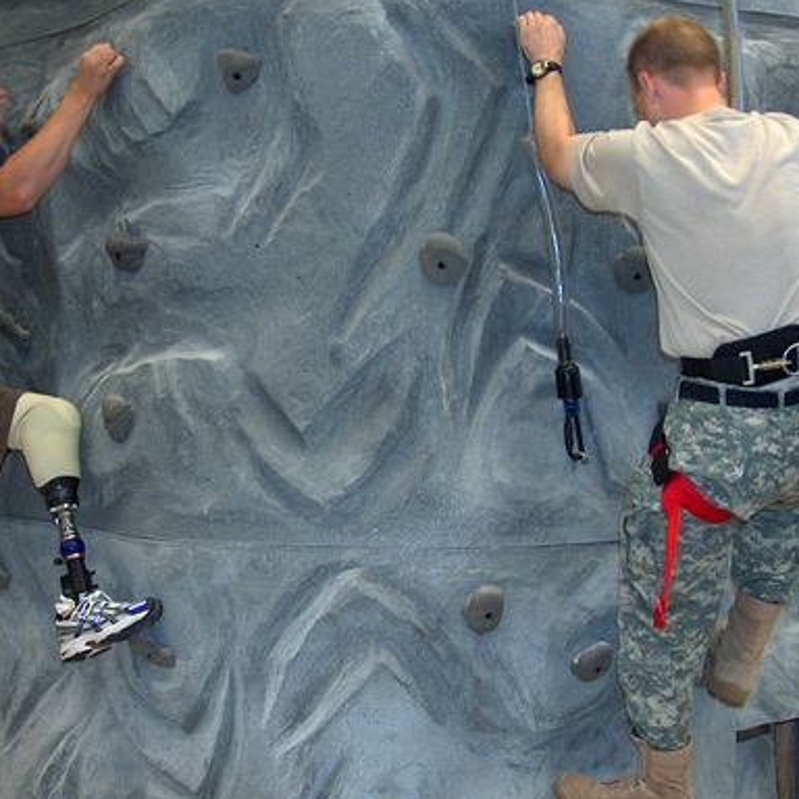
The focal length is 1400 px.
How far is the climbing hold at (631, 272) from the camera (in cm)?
263.3
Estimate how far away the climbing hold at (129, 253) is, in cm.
270.9
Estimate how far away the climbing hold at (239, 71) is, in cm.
258.1
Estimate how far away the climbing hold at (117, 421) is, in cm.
273.2
